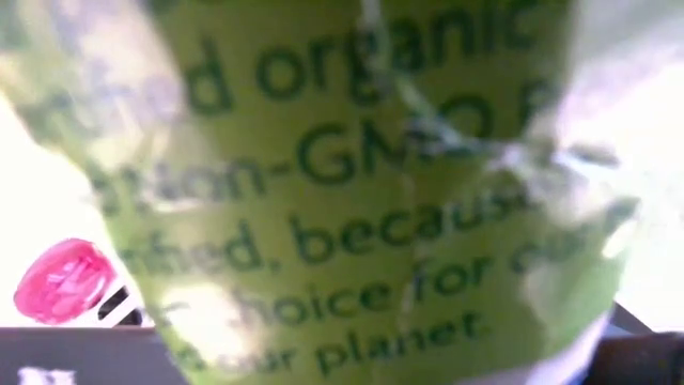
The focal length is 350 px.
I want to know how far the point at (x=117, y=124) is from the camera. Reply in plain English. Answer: From the lens, the point at (x=117, y=124) is about 1.9 in away.
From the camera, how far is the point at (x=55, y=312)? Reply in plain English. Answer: Seen from the camera, the point at (x=55, y=312) lies at a depth of 12.7 in.
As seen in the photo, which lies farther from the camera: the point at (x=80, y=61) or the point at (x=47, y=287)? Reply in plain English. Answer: Between the point at (x=80, y=61) and the point at (x=47, y=287), the more distant from the lens is the point at (x=47, y=287).
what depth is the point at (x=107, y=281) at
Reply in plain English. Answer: The camera is separated from the point at (x=107, y=281) by 13.4 in.
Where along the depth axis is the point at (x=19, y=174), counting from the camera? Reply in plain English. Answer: The distance from the camera to the point at (x=19, y=174) is 11.0 in.
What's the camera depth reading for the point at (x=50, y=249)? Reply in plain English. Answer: The range from the camera to the point at (x=50, y=249) is 12.4 in.
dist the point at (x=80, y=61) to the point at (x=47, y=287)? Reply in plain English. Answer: Going straight from the point at (x=80, y=61) to the point at (x=47, y=287) covers 14.5 in.
